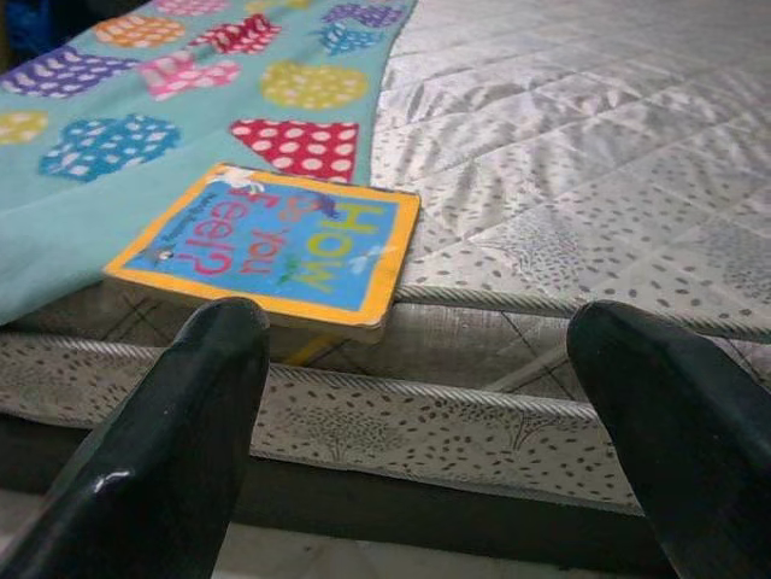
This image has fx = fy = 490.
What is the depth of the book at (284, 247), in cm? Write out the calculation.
True size ≈ 18.8 cm
Edge pixels: (153, 223), (399, 269)
Size in pixels = √((399 - 153)² + (269 - 223)²) = 250 px
Distance from the camera = focal length × true size / size in pixels = 490 × 18.8 / 250 = 36.8 cm
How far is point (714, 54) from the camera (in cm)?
74.1
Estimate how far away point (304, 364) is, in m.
0.353
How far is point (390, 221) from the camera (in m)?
0.380
